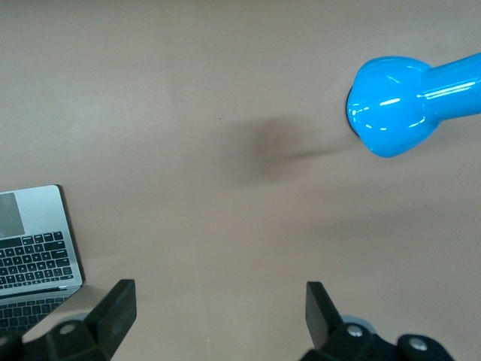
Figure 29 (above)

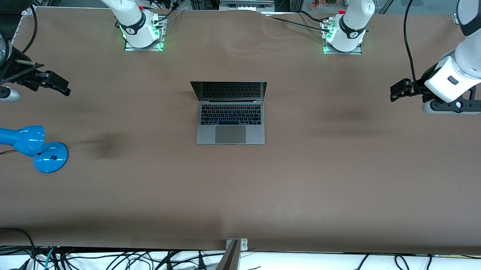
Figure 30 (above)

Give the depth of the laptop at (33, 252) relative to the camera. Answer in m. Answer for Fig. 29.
0.572 m

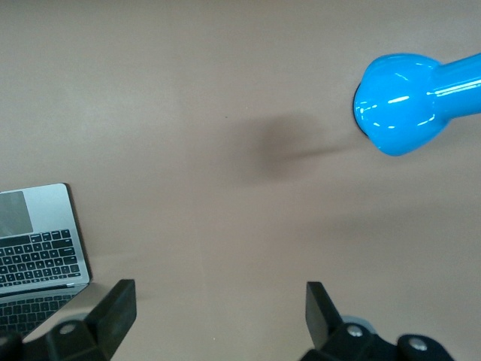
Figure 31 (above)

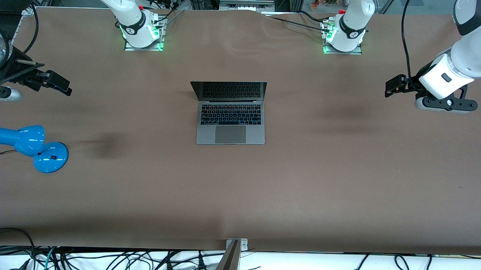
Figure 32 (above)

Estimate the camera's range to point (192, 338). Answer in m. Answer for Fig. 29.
0.620 m

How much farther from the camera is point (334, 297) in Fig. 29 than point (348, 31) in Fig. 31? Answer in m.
0.087 m

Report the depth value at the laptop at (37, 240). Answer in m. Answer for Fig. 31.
0.575 m

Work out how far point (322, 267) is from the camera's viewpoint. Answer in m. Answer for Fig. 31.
0.599 m

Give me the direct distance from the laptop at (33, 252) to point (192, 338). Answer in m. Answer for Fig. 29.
0.368 m

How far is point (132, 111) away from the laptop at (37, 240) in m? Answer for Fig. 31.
0.323 m

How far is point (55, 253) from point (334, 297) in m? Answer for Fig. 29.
0.579 m

